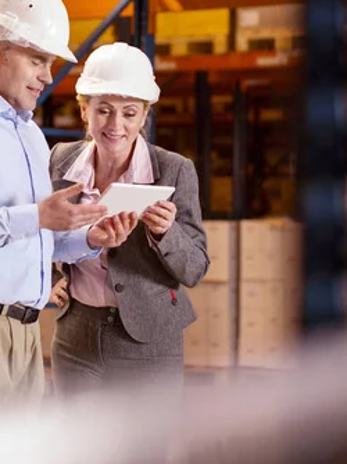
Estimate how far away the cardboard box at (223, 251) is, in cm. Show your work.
Endpoints: (220, 220), (220, 282)
Physical size: about 39.4 cm
Size in pixels = 282 - 220 = 62 px
Focal length: about 1400 px
Distance = focal length * physical size / size in pixels = 1400 * 39.4 / 62 = 889.7 cm
